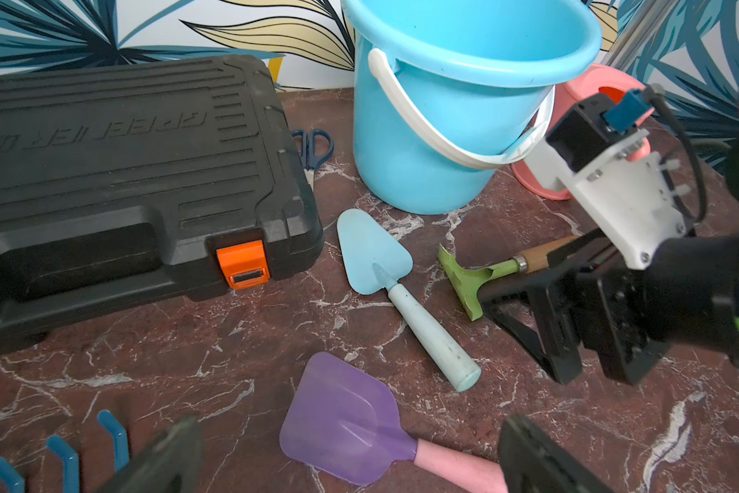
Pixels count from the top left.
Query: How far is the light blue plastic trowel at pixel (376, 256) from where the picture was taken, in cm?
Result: ~33.5 cm
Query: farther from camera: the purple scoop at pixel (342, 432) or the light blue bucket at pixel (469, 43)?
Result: the light blue bucket
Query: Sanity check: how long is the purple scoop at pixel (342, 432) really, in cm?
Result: ~10.0 cm
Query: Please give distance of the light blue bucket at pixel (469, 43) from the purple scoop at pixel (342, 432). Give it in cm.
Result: ~40.3 cm
